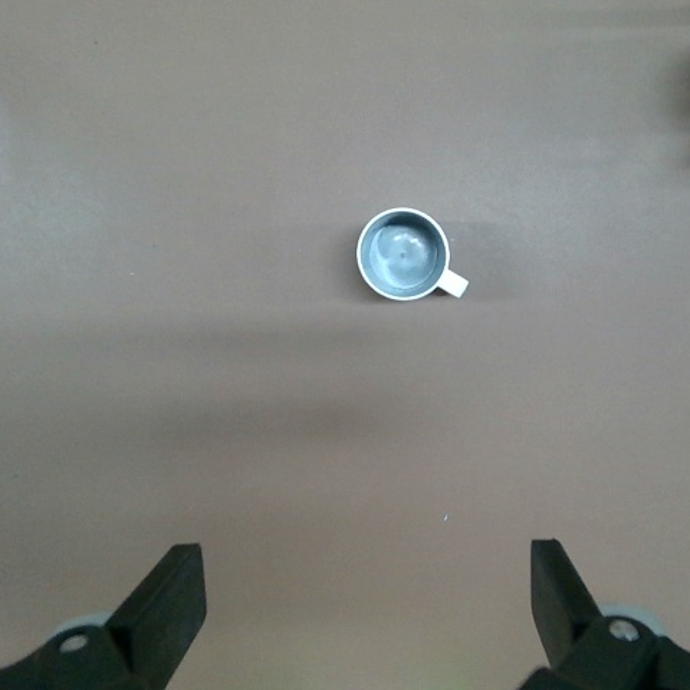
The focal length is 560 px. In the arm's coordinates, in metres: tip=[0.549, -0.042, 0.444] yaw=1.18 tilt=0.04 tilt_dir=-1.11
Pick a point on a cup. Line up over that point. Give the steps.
Cup: at (404, 250)
Spot straight below the gripper: (403, 342)
Error right in the picture ≈ 0.003 m
Error up in the picture ≈ 0.098 m
Picture right, in the arm's axes = (cos(yaw), sin(yaw)) = (cos(1.18), sin(1.18)) = (0.381, 0.925)
Picture up, in the arm's axes = (-sin(yaw), cos(yaw)) = (-0.925, 0.381)
Move = error right * picture right + error up * picture up = 0.003 * (0.381, 0.925) + 0.098 * (-0.925, 0.381) = (-0.090, 0.040) m
New position = tip + move = (0.549, -0.042) + (-0.090, 0.040) = (0.459, -0.002) m
Length of the move = sqrt((-0.090)^2 + 0.040^2) = 0.098 m
Lined up to begin with (within 0.02 m)? 0.098 >= 0.02, so no
